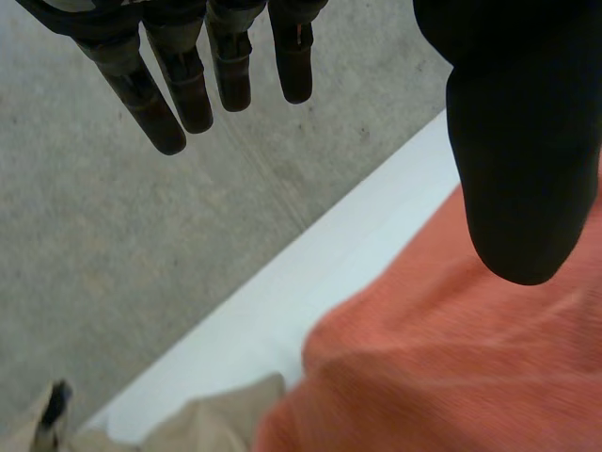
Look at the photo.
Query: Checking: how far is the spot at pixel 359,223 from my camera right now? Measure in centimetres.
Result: The spot at pixel 359,223 sits about 60.1 centimetres away.
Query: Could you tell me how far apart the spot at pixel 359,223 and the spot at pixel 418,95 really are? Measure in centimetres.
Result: Straight line: 35.1 centimetres.
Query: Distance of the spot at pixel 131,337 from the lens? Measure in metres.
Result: Estimated at 0.562 metres.
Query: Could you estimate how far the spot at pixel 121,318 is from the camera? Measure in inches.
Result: 21.7 inches or so.
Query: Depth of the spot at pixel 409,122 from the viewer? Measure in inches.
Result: Maybe 30.0 inches.
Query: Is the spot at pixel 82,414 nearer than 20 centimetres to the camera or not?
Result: No
